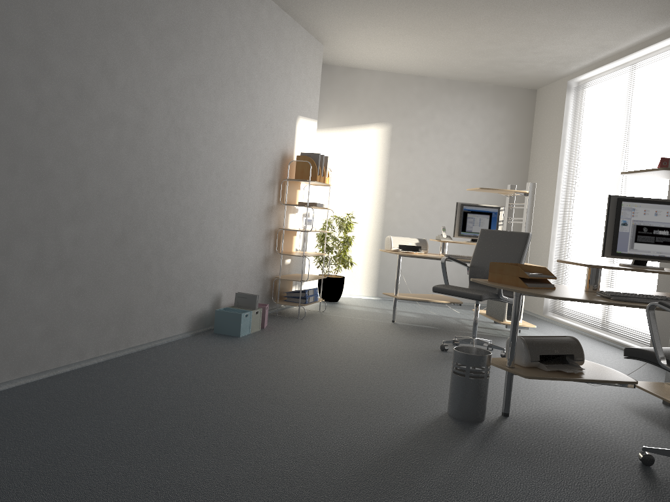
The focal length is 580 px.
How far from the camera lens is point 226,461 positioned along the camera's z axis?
7.81ft

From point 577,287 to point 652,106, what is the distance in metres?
3.02

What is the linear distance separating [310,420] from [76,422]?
110cm

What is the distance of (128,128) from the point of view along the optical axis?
373 cm

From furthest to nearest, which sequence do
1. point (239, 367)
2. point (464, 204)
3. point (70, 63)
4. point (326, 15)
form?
1. point (464, 204)
2. point (326, 15)
3. point (239, 367)
4. point (70, 63)

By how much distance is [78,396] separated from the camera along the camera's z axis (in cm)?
300

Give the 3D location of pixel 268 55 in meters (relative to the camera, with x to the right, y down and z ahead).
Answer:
(-0.62, -1.83, 5.43)

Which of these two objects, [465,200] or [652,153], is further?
[465,200]

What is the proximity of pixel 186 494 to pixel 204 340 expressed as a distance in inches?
96.7

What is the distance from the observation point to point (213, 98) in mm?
4628

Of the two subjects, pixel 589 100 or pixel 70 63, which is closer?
pixel 70 63

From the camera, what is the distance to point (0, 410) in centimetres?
272

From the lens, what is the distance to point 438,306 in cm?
756

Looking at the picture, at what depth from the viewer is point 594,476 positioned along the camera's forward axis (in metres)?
2.54

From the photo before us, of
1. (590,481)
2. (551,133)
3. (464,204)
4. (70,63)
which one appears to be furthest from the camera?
(551,133)

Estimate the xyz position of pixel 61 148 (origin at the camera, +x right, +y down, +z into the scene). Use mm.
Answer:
(-1524, -575, 3238)

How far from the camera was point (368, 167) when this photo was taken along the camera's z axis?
7632mm

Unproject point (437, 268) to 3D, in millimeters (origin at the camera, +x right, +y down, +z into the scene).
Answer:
(1384, 243, 7840)

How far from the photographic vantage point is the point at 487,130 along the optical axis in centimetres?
780

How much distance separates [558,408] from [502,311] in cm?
238

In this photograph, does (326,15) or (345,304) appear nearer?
(326,15)

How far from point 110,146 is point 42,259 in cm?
83

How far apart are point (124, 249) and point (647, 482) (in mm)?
3196
